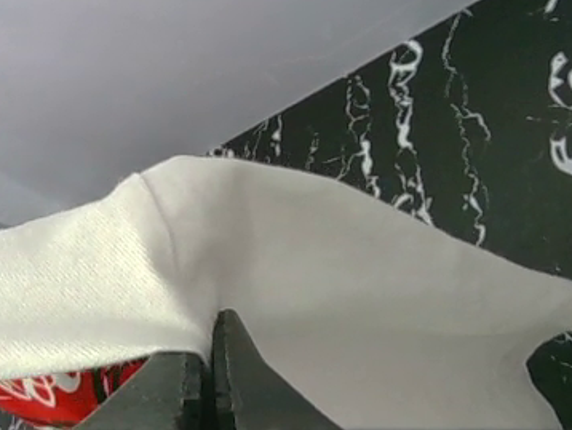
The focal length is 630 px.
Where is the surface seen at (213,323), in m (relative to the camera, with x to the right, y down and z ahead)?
(-0.015, 0.023, 0.129)

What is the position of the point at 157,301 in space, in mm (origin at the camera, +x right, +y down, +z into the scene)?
(-25, 17, 120)

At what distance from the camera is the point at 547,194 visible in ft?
1.179

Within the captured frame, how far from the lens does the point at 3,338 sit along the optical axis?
121 mm

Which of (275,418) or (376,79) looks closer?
(275,418)

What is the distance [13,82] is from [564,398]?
0.481 meters

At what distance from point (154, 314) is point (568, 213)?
0.940 feet

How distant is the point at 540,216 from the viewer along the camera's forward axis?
1.171ft

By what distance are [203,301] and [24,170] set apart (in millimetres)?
617

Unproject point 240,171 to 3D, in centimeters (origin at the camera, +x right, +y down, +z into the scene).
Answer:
(-1.1, -1.0, 14.4)

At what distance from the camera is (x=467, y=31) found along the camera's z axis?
0.440 m

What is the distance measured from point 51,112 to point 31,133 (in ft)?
0.165

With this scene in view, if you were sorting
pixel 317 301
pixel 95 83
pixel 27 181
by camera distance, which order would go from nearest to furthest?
pixel 317 301 → pixel 95 83 → pixel 27 181

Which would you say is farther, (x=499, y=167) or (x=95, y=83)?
(x=95, y=83)

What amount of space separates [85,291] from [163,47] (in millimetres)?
402

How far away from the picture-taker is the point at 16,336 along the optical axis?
12.1 cm

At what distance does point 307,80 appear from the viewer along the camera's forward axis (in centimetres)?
52.7

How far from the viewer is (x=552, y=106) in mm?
376

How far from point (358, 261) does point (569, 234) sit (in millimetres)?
217

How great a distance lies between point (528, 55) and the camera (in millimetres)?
399

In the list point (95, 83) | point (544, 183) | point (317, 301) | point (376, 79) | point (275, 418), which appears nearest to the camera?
point (275, 418)

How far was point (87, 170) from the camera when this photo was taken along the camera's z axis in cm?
67.6

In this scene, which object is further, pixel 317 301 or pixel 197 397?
pixel 317 301
